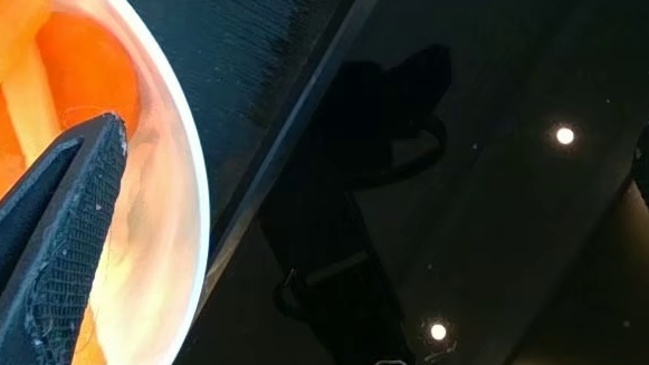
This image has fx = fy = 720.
Q1. What is the distance between the surface at x=19, y=82 and the surface at x=362, y=118, measured point to point?
A1. 8.0 cm

Q2. What's the z-distance of the surface at x=362, y=118 from the camera?
A2. 18.0 cm

Q3. Which of the surface at x=470, y=84 or the surface at x=19, y=82 is the shorter distance from the camera?
A3. the surface at x=19, y=82

